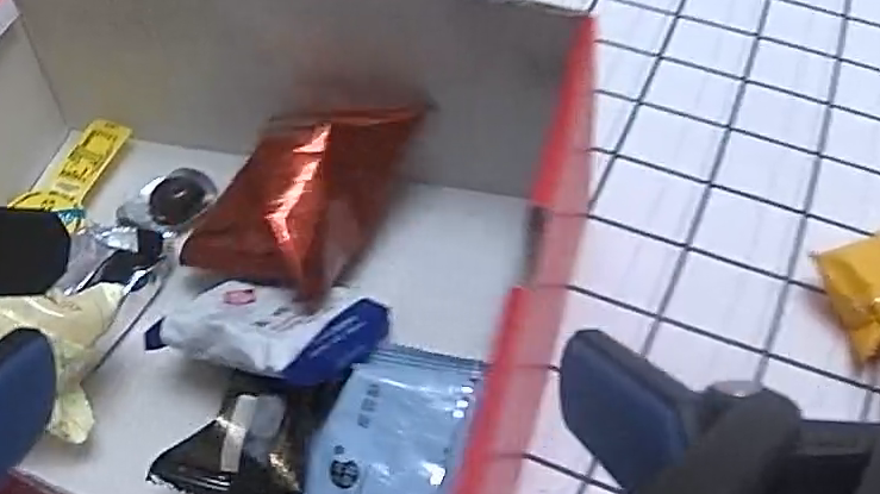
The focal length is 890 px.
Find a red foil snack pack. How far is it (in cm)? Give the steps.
Pixel: (307, 197)
Edges: (247, 279), (377, 110)
Size in pixels = √((377 − 247)² + (279 − 110)²) = 213 px
True size ≈ 8.7 cm
Depth = focal length × true size ÷ size in pixels = 890 × 8.7 ÷ 213 = 36.4 cm
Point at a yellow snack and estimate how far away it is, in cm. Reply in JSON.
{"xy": [863, 271], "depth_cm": 30.1}
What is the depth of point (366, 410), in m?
0.31
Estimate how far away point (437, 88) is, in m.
0.36
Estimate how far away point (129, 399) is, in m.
0.35
